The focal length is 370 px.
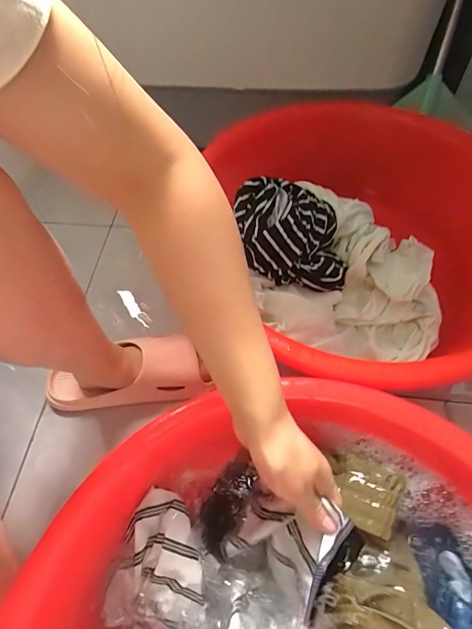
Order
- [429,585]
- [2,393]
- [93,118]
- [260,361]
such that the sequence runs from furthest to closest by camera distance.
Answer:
[2,393] → [429,585] → [260,361] → [93,118]

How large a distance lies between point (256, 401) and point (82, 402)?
0.357 m

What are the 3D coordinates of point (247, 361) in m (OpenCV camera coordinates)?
(0.009, 0.036, 0.280)

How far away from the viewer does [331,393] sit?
1.284 ft

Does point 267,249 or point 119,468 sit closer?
point 119,468

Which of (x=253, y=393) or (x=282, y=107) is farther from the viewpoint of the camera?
(x=282, y=107)

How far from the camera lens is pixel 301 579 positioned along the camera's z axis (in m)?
0.327

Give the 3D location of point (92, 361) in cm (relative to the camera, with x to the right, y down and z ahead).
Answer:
(-16.7, 5.5, 42.7)

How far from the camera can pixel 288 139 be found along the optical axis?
71.1cm

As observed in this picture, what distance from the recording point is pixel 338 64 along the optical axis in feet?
1.196

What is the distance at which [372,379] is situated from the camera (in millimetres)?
391

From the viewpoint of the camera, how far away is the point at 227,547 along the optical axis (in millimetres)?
355

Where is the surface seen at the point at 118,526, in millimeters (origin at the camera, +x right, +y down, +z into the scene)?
(-120, 218, 375)

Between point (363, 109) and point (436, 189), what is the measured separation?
261 millimetres

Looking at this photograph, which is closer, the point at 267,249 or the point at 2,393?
the point at 267,249

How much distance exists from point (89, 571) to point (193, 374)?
10.14 inches

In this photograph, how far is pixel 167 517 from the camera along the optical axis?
372mm

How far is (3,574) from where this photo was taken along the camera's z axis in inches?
16.65

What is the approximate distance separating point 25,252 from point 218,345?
151 mm

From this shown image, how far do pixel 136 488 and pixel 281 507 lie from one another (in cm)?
15.1

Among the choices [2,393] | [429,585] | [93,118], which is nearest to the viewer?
[93,118]

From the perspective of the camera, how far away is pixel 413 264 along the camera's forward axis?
0.580 m

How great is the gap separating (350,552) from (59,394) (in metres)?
0.434
